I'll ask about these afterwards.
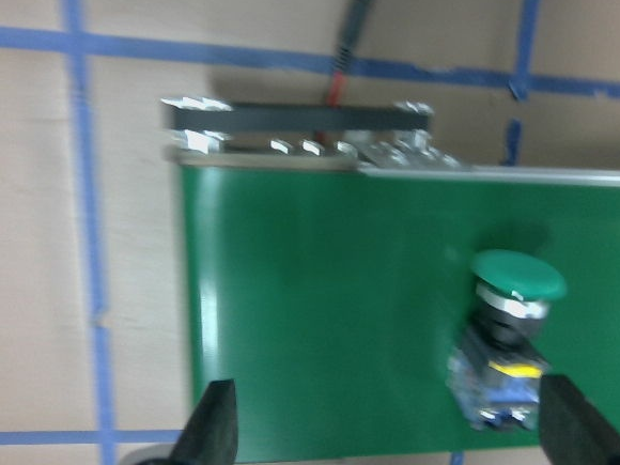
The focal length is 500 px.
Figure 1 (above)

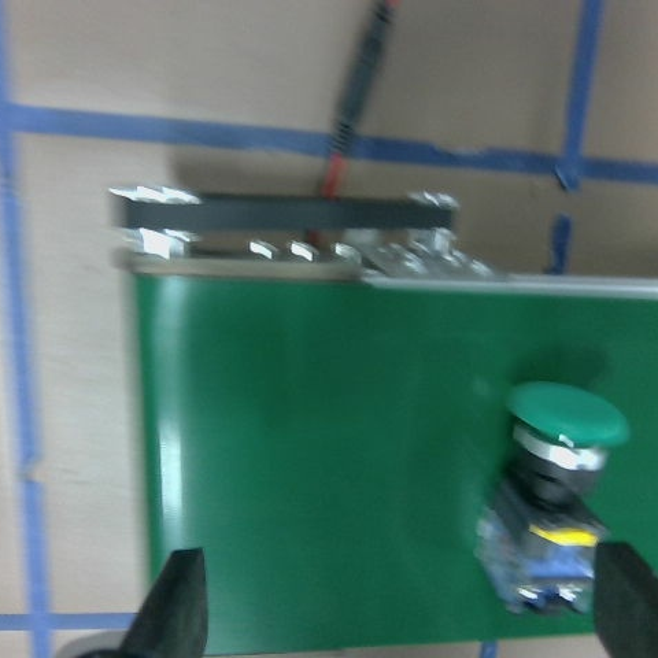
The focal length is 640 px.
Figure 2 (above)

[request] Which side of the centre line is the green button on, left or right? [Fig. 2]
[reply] Right.
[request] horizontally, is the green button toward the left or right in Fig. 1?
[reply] Right.
